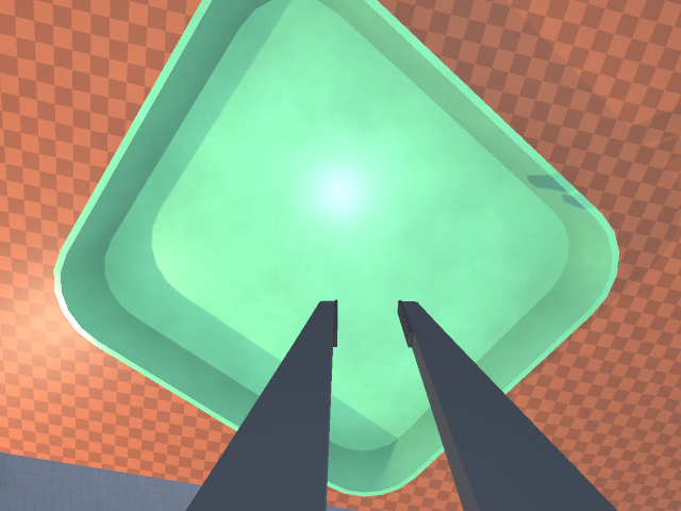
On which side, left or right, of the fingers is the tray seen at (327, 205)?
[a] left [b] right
a
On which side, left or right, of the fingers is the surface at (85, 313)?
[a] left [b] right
a
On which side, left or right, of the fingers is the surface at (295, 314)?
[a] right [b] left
b
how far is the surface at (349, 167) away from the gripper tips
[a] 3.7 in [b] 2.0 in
a
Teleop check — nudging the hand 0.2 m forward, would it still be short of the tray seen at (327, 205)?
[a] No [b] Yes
a
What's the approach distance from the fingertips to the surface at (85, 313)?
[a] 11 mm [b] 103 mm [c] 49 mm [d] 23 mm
c
